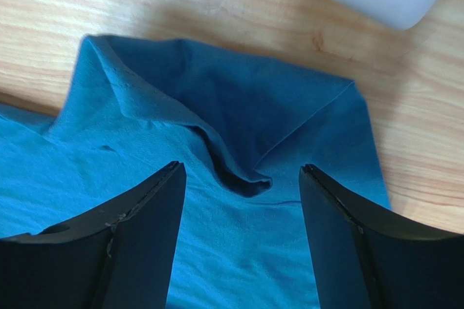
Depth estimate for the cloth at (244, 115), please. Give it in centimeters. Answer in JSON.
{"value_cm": 16}
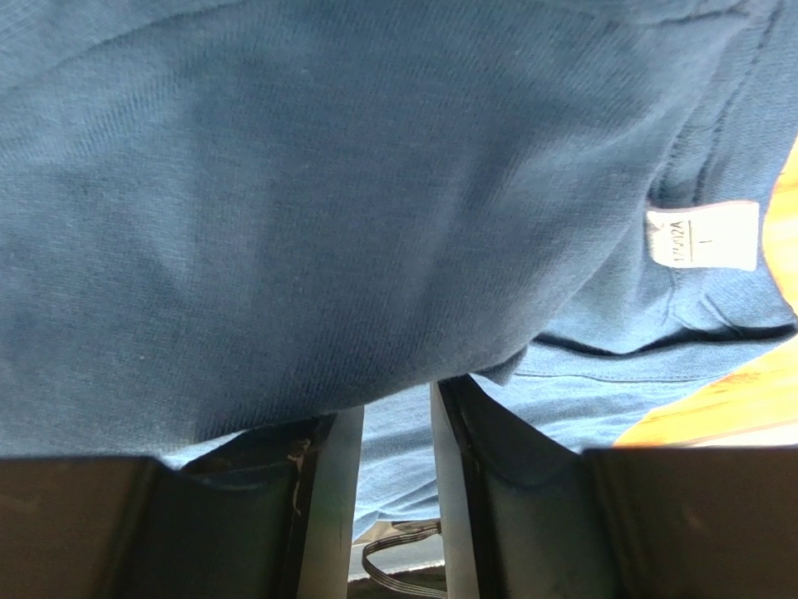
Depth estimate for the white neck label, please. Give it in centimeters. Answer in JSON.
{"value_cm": 11}
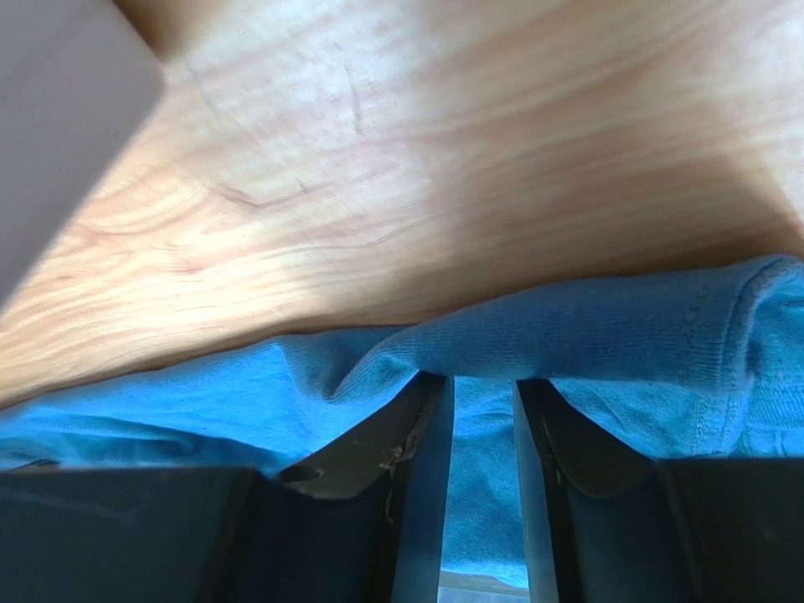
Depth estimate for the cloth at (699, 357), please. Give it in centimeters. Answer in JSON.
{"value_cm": 10}
